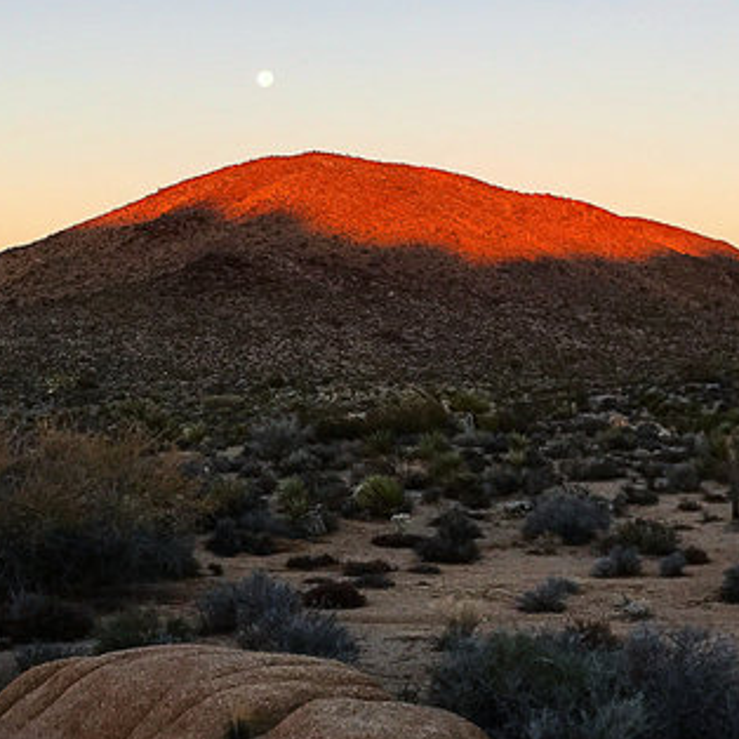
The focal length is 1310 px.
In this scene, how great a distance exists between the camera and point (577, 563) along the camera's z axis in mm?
16532

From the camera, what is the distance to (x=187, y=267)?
74975 mm

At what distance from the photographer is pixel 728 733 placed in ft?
26.7

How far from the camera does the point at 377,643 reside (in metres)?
11.7

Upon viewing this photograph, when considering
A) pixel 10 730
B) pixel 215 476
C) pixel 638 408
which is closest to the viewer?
pixel 10 730

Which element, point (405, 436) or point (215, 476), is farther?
point (405, 436)

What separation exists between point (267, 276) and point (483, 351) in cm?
1436

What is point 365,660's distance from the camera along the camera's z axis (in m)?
10.9

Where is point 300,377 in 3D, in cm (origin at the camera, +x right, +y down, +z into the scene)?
(-290, 35, 5444)

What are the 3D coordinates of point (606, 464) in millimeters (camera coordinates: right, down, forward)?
(4305, 1738, 23874)

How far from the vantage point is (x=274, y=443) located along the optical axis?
1044 inches

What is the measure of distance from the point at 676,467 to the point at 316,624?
48.9 ft

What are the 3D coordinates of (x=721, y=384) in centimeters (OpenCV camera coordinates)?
(1221, 53, 4552)

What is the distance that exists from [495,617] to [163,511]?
13.7ft

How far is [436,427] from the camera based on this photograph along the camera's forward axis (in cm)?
2997

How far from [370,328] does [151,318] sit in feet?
37.0

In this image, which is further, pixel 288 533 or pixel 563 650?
pixel 288 533

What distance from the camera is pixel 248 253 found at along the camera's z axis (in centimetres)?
7663

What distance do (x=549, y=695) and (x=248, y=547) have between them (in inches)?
379

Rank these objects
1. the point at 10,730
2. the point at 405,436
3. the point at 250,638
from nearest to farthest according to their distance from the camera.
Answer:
the point at 10,730 < the point at 250,638 < the point at 405,436

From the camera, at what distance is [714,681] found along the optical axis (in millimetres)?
8422

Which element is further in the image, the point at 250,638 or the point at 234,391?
the point at 234,391

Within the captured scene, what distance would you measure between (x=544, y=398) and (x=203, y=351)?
24.3m
